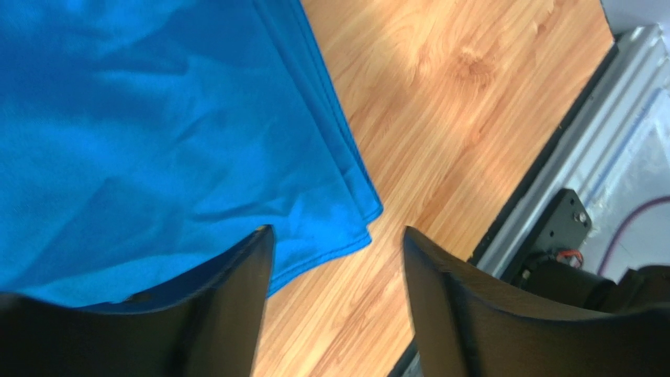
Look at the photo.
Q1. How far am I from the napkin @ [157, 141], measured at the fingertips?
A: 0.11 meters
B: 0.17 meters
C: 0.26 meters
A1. A

